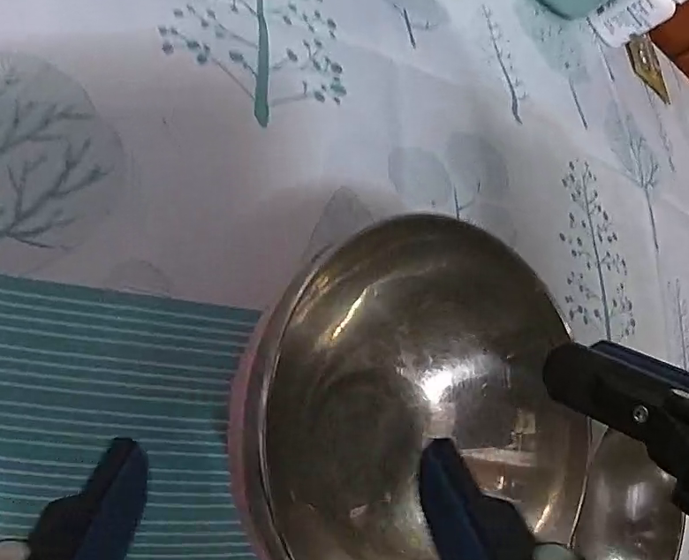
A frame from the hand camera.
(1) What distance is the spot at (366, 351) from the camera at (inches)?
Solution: That's 5.2 inches.
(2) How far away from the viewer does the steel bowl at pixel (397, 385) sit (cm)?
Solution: About 13.7 centimetres.
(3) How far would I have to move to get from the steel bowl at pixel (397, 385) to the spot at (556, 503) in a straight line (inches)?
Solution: They're about 2.7 inches apart.
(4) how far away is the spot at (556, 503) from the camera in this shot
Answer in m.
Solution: Close to 0.151 metres.
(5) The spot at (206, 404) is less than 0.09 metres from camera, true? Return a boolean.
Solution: false
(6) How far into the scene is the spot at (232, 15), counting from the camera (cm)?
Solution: Roughly 20.4 centimetres from the viewpoint.
